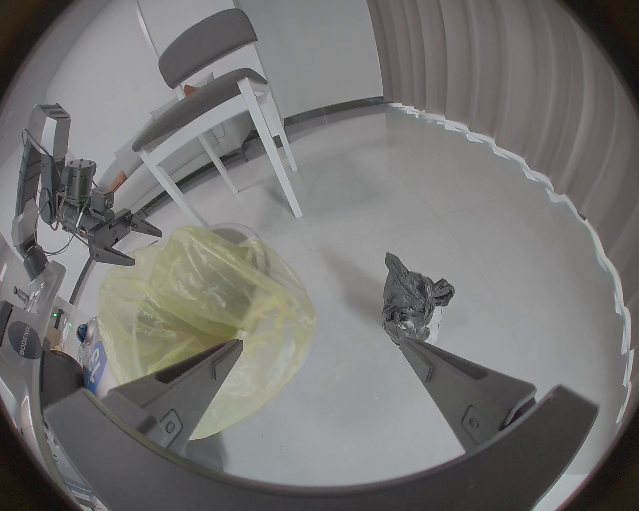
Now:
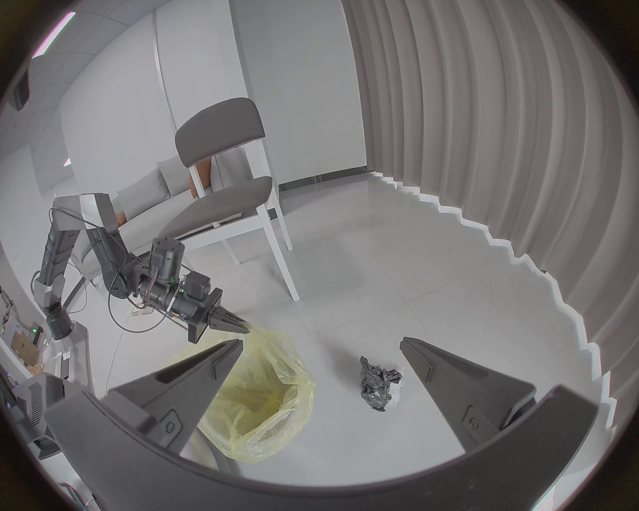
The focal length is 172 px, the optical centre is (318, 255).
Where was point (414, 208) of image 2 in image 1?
[440, 134]
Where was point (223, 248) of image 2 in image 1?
[223, 182]
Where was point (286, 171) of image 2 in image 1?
[291, 104]
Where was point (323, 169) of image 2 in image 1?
[334, 99]
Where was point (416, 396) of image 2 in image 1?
[457, 336]
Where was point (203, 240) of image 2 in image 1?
[181, 138]
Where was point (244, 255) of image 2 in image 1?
[243, 184]
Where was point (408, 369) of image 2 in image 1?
hidden
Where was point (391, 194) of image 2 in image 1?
[412, 121]
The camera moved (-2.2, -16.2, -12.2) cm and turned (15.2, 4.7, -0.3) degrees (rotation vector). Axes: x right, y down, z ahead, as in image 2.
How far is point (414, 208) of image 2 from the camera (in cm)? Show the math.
Match in image 1: (440, 134)
Lens distortion: too large to triangulate
Estimated depth ≈ 113.4 cm
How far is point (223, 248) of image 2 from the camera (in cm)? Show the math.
Match in image 1: (223, 182)
Lens distortion: too large to triangulate
Estimated depth ≈ 116.2 cm
